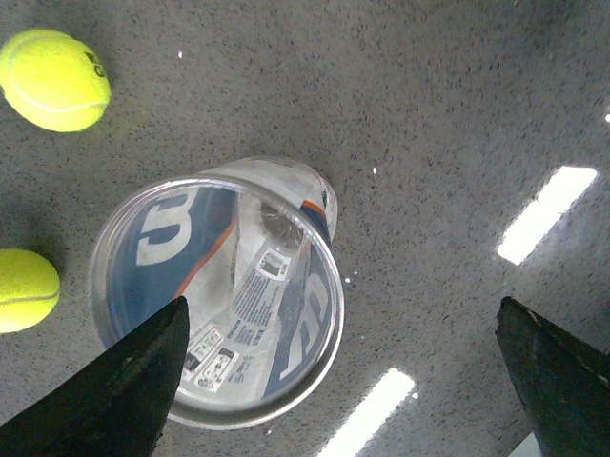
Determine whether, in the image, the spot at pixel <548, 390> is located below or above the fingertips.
below
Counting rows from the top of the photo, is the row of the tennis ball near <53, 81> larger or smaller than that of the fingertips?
smaller
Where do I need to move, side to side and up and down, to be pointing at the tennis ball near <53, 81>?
left 176 mm, up 32 mm
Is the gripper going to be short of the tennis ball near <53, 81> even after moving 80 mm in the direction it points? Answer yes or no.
yes
